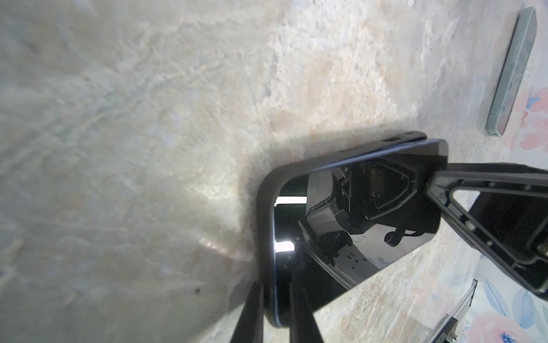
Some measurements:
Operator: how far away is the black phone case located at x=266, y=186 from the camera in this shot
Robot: Approximately 88 mm.
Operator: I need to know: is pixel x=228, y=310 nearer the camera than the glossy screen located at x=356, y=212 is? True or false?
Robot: True.
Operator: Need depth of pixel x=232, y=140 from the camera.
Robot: Approximately 78 mm.
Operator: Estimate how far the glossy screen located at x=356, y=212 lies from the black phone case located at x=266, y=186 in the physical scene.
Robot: Approximately 61 mm.
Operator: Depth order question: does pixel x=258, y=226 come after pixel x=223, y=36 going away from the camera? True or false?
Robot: True.
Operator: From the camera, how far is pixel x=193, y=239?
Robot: Approximately 77 mm.
